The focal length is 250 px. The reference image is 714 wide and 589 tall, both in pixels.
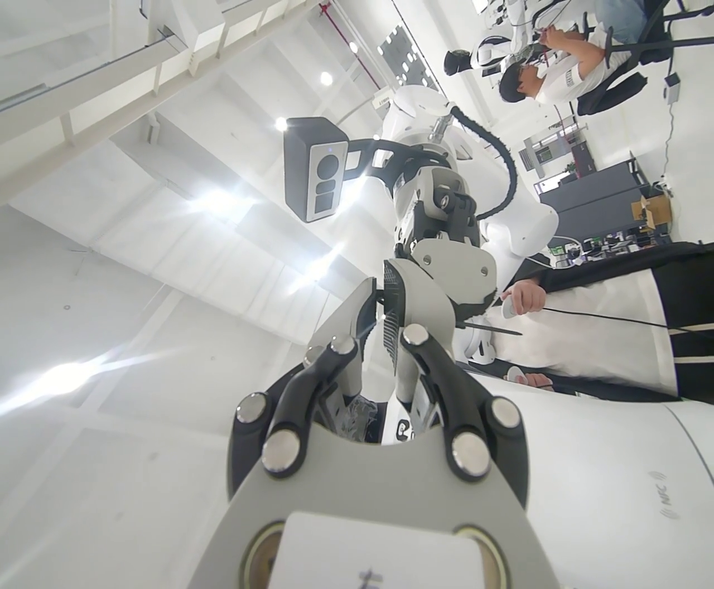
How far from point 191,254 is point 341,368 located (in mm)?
5713

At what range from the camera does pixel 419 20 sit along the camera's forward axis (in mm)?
5627

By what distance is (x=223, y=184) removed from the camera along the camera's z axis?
16.851 feet

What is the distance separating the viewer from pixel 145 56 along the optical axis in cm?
397.5

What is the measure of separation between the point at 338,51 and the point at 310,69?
1.101m

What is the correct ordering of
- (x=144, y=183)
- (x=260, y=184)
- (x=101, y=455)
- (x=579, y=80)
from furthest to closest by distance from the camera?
(x=260, y=184), (x=144, y=183), (x=101, y=455), (x=579, y=80)

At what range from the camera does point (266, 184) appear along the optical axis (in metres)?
5.469

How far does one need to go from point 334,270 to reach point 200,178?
332.2 centimetres

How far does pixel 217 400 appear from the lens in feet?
14.561

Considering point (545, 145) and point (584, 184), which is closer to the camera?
point (584, 184)

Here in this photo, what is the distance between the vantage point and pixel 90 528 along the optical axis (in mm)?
3364

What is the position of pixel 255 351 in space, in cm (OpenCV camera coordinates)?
(-250.4, 153.6, 502.0)

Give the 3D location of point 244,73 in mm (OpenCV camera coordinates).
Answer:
(-2857, -4283, 5276)

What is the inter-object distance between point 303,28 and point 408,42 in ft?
8.451

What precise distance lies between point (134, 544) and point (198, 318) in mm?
3269

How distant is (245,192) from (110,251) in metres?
2.409

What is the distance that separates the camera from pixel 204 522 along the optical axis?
3.644m

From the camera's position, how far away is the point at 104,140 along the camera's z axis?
3.931 metres

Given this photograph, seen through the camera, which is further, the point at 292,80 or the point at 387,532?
the point at 292,80

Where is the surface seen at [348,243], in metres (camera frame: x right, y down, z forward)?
(-0.765, -0.813, 6.339)

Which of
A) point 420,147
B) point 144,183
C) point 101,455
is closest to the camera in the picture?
point 420,147

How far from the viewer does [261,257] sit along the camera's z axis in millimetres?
5406

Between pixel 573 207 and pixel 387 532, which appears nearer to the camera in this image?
pixel 387 532
